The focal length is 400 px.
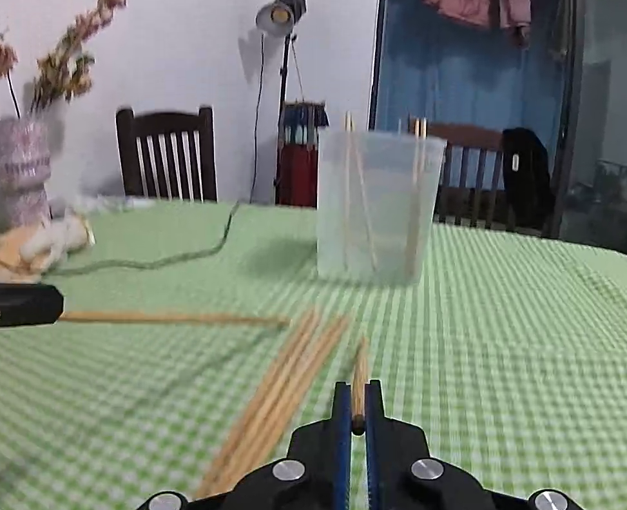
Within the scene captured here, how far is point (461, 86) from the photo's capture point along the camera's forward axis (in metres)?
2.825

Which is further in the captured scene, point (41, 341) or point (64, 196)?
point (64, 196)

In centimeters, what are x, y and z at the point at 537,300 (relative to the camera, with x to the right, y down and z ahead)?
(27.4, 5.3, 43.1)

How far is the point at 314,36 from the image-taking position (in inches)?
70.47

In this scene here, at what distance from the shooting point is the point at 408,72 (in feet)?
9.559

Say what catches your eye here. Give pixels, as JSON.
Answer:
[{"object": "clear tub", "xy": [377, 205]}]

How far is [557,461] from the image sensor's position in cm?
19.7

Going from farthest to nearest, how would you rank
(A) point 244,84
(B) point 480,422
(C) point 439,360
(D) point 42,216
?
(A) point 244,84
(D) point 42,216
(C) point 439,360
(B) point 480,422

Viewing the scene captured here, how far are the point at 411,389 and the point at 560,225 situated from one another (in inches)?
86.87

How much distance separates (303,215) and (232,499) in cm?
71.9

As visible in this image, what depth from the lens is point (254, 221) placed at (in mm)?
722

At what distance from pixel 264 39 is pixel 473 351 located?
1880 millimetres

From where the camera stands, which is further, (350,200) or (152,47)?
(152,47)

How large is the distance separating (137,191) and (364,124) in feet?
4.452

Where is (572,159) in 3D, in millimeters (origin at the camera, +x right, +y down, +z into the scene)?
(1421, -571, 1834)

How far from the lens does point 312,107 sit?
5.775 ft

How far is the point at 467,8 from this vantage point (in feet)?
7.189

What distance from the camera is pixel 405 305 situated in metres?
0.414
